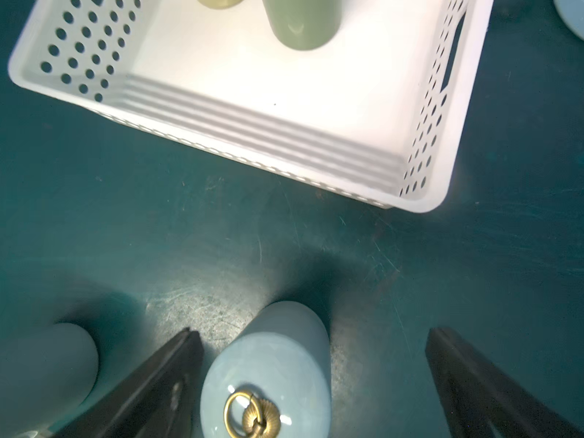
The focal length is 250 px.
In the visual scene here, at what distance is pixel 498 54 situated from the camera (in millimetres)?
236

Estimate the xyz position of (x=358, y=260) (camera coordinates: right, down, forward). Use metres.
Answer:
(0.066, 0.037, 0.238)

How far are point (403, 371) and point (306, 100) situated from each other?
0.265 m

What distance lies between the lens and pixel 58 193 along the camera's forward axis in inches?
11.14

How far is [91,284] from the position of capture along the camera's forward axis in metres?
0.270

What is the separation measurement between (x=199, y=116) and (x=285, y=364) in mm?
238

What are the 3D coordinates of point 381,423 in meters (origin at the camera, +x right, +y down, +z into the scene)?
(0.082, 0.173, 0.224)

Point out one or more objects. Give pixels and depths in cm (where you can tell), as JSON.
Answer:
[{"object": "yellow canister", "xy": [221, 3]}, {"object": "basket", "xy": [429, 125], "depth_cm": 19.5}]

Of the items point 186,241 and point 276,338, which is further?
point 186,241

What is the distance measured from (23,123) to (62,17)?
152 millimetres

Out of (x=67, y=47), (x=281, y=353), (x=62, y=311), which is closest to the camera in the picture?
(x=281, y=353)

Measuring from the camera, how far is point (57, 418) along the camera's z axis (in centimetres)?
24.5

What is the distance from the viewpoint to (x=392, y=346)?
0.228m

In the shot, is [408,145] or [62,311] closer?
[408,145]

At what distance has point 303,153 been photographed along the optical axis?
25.1 centimetres

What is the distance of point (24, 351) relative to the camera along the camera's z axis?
21.9 centimetres

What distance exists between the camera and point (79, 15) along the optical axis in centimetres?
21.9

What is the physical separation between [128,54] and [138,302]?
243mm
